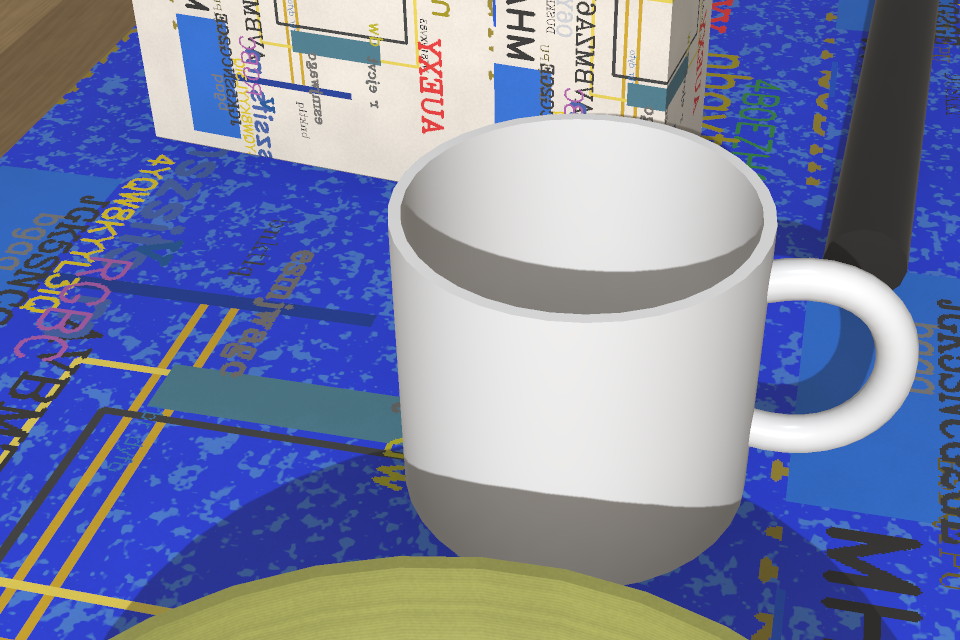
I want to know how far the mug at column 607, row 394 is from the spot at column 567, row 267. [inches] Answer in a sentence.
A string stretched from the mug at column 607, row 394 to the spot at column 567, row 267 would measure 3.6 inches.
How far off is the mug at column 607, row 394 from whoever took this picture, in inches? Answer in a sentence.
The estimated depth of the mug at column 607, row 394 from the camera is 12.0 inches.
How far back from the lens is the spot at column 656, row 237, in inches? Answer in a sentence.
In camera coordinates, the spot at column 656, row 237 has a depth of 14.9 inches.
So how far away from us is the spot at column 205, row 486 in this picture, in inches? Answer in a sentence.
The z-distance from the camera to the spot at column 205, row 486 is 14.7 inches.
is the spot at column 405, row 65 more distant from the lens than the spot at column 117, row 597
Write 1 for yes and 0 for no.
1
Distance between the spot at column 405, row 65 and the spot at column 616, row 243 please
[inches] Answer in a sentence.
The distance from the spot at column 405, row 65 to the spot at column 616, row 243 is 4.7 inches.
